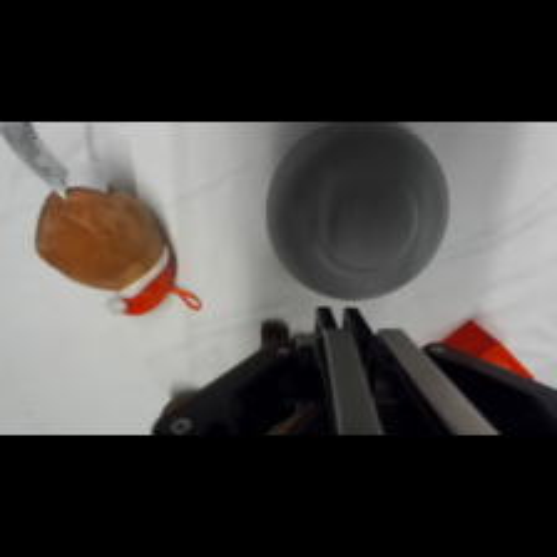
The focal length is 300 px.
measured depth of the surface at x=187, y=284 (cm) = 33.5
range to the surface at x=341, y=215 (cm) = 24.7
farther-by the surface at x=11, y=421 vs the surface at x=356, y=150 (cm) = 16.8
